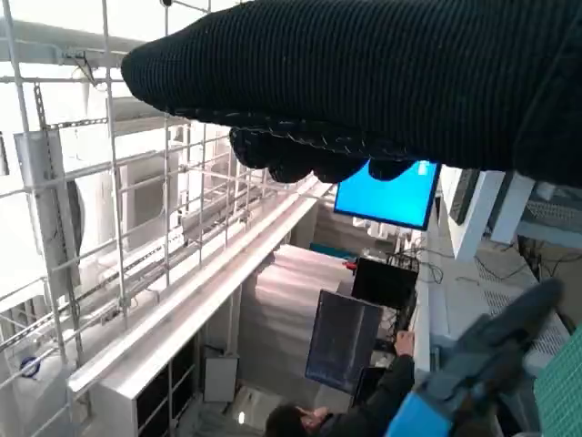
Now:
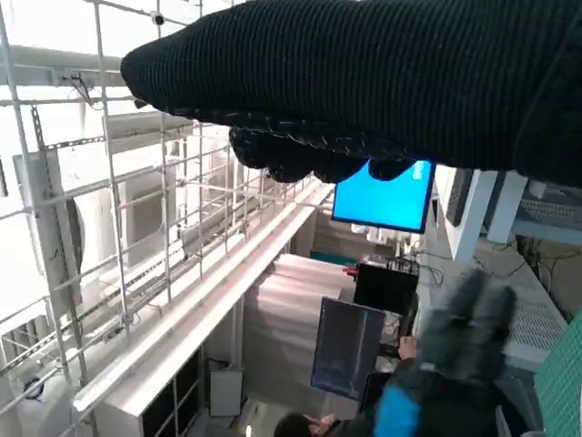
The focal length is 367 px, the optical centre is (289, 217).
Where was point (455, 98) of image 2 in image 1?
on the gripper
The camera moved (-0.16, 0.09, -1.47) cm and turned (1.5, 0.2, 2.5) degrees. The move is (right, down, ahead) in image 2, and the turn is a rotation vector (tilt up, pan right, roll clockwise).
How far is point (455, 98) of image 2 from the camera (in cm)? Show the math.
Match in image 1: it moves with the camera, so can't triangulate
Estimated depth ≈ 5.8 cm
